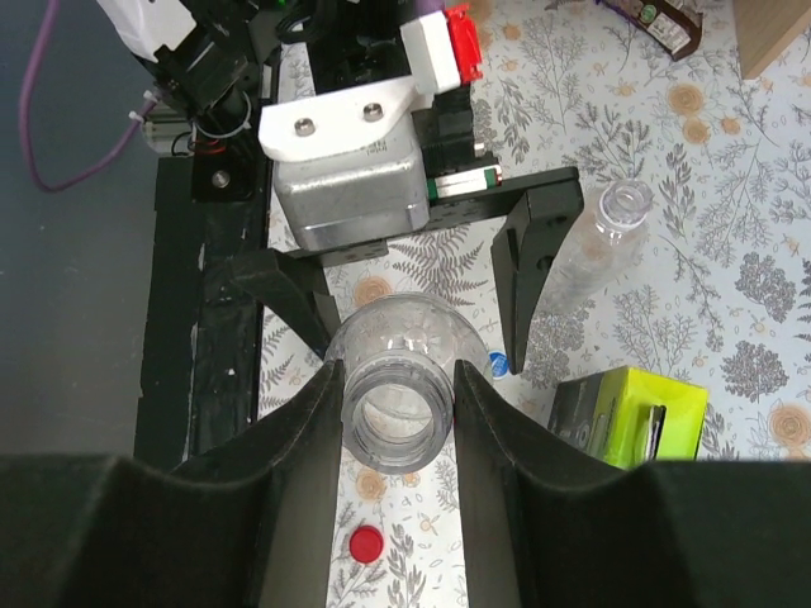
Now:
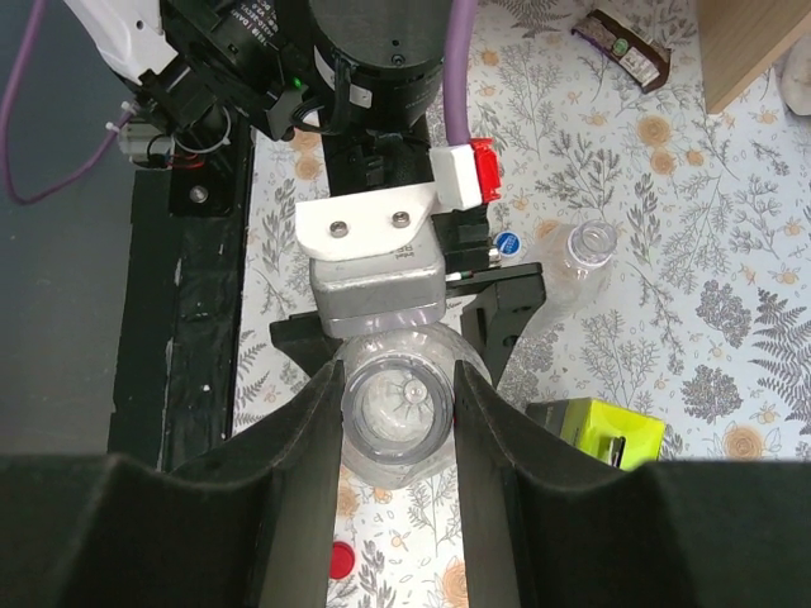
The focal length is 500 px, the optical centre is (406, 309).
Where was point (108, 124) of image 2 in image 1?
[131, 113]
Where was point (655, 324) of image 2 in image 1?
[692, 300]
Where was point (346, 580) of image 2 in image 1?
[375, 565]
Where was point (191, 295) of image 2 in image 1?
[215, 280]
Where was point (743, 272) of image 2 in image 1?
[785, 243]
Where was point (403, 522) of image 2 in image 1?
[432, 505]
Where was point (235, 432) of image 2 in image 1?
[258, 417]
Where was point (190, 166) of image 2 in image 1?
[212, 151]
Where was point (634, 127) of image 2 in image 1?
[664, 96]
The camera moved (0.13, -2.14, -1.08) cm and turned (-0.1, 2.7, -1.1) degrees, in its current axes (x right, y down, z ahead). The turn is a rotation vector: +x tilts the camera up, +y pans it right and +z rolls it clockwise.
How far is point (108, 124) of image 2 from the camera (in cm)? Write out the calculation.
Same point in image 1: (131, 113)
Lens distortion: small
Corrected for the turn = (131, 113) rotated by (0.1, -2.7, 1.1) degrees = (103, 101)
Shift in y = 101 - 124 = -23 px
Pixels from centre = 101 - 309 = -208 px
Depth = (focal length * move down - pixels from centre * move ahead) / shift = (500 * (-2.14) - (-208) * (-1.08)) / (-23) = (-1070 - 224.64) / (-23) = -1294.64 / (-23) = 56.3 cm
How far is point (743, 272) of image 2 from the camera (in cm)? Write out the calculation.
Same point in image 1: (785, 243)
Lens distortion: small
Corrected for the turn = (785, 243) rotated by (0.1, -2.7, 1.1) degrees = (750, 251)
Shift in y = 251 - 272 = -21 px
Pixels from centre = 251 - 309 = -58 px
Depth = (focal length * move down - pixels from centre * move ahead) / shift = (500 * (-2.14) - (-58) * (-1.08)) / (-21) = (-1070 - 62.64) / (-21) = -1132.64 / (-21) = 53.9 cm
